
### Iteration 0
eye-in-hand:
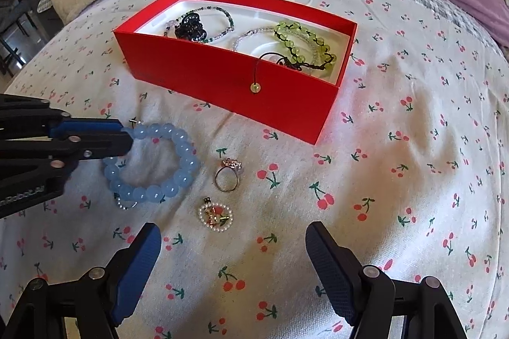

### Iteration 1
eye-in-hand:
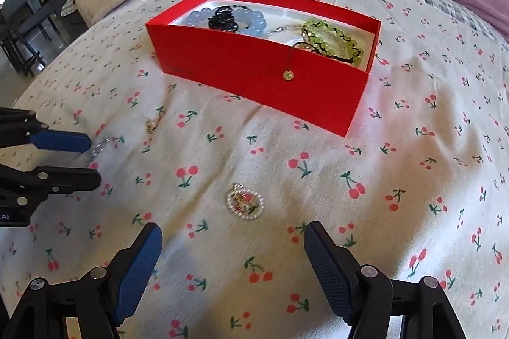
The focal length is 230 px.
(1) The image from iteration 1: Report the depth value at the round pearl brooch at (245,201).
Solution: 136 millimetres
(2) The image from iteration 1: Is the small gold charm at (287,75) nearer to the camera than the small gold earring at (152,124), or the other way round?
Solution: The small gold charm
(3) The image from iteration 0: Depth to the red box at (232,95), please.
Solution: 154 millimetres
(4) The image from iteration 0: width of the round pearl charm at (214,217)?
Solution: 16 millimetres
